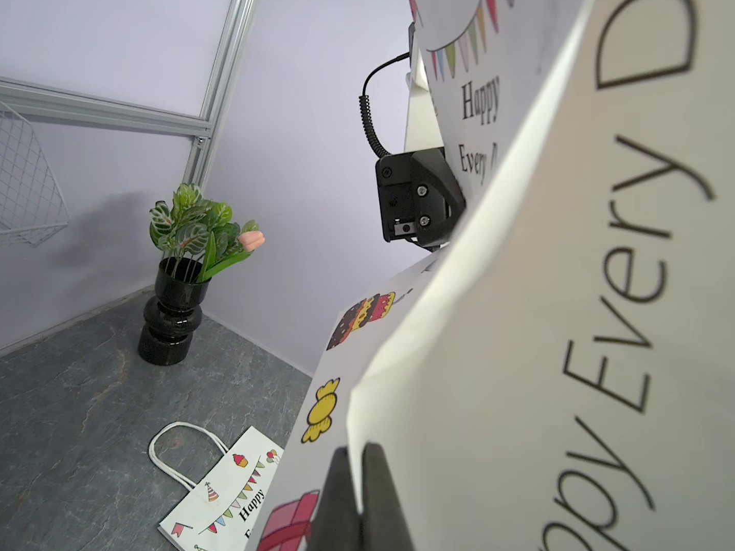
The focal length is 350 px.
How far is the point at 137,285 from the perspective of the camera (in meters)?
0.772

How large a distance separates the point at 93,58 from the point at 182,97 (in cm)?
20.0

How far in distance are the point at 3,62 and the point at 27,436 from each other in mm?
445

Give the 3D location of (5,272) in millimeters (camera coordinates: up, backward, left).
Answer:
(4, -488, 544)

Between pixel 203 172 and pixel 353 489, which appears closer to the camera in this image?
pixel 353 489

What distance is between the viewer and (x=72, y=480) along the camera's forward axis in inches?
16.99

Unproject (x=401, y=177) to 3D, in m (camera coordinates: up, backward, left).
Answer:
(0.068, -0.257, -0.025)

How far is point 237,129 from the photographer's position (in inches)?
29.94

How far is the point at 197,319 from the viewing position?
0.661m

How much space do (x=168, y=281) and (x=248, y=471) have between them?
12.99 inches

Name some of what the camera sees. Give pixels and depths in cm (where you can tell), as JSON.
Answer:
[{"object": "bag", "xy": [597, 337]}, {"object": "black vase", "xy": [170, 317], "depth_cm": 62.0}]

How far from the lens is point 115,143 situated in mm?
571

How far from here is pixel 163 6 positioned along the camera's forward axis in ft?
1.781

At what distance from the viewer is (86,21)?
1.454ft

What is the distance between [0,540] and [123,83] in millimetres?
588

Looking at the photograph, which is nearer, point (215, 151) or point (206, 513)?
point (206, 513)

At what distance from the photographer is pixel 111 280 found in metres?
0.693

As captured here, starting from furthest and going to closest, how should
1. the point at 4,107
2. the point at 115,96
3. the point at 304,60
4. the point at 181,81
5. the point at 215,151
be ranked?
the point at 215,151, the point at 304,60, the point at 181,81, the point at 115,96, the point at 4,107
